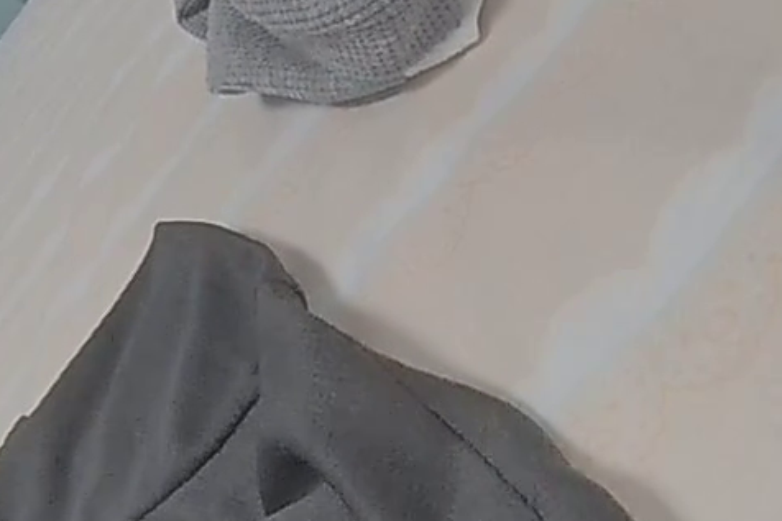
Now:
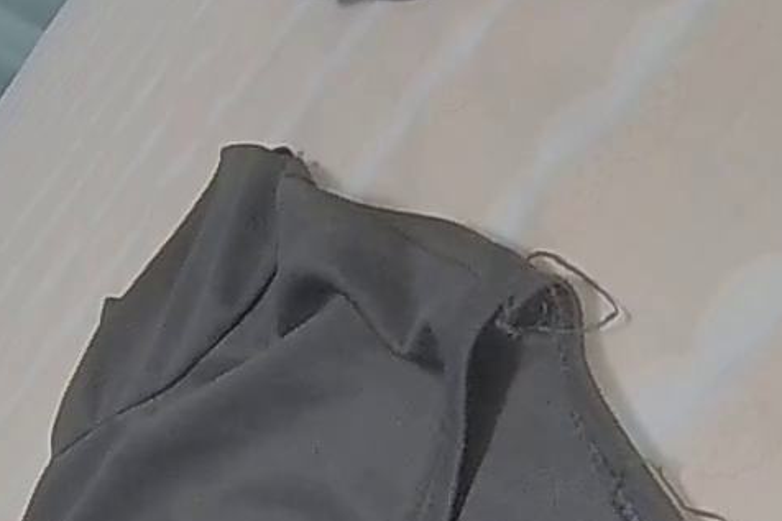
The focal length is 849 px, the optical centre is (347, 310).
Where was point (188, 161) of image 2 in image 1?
[82, 289]
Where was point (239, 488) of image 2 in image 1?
out of view
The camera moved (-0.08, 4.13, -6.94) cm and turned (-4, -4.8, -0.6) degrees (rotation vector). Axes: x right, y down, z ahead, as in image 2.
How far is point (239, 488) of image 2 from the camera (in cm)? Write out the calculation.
Same point in image 1: out of view, so can't triangulate
Estimated depth ≈ 26.0 cm
